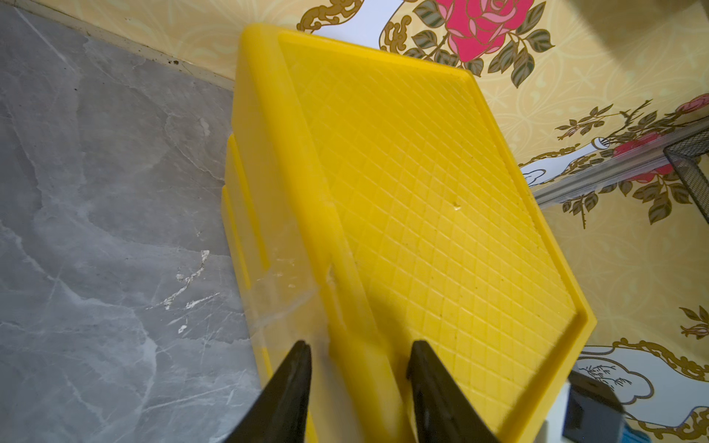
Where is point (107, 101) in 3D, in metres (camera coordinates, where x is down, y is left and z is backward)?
(-0.116, 0.271, -0.269)

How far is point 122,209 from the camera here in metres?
0.244

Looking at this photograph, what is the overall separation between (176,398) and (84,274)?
0.429ft

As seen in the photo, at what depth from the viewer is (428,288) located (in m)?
0.116

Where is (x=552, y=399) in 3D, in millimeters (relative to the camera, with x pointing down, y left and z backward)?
(90, -103, -129)

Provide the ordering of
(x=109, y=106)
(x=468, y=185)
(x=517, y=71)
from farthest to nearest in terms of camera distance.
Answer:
(x=517, y=71), (x=109, y=106), (x=468, y=185)

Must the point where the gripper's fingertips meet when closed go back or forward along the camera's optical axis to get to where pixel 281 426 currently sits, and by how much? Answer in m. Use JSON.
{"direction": "back", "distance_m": 0.030}

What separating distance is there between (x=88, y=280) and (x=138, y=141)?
0.140 metres

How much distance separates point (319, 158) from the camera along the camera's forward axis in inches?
4.45

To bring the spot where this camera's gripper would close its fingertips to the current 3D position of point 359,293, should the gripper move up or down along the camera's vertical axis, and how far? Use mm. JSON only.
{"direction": "up", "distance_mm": 24}

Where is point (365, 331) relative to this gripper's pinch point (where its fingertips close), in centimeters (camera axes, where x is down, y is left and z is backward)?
(-1.3, -0.3, 1.0)

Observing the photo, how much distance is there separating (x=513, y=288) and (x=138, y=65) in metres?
0.440

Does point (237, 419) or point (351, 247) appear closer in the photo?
point (351, 247)

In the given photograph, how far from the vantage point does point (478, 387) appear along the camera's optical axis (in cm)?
11.2

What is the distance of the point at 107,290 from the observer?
0.721ft

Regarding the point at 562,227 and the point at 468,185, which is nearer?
the point at 468,185

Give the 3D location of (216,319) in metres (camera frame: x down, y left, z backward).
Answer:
(0.100, 0.142, -0.252)

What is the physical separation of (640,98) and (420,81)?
0.521 m

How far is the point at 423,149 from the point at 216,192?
0.821 feet

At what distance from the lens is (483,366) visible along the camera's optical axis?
117mm

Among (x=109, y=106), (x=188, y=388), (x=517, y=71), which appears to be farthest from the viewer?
(x=517, y=71)

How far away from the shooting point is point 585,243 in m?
0.627

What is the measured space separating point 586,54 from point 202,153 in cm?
54.3

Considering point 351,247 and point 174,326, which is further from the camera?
point 174,326

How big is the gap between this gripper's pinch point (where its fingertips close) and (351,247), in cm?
3.9

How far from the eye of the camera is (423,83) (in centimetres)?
17.9

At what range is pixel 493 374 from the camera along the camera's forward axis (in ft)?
0.388
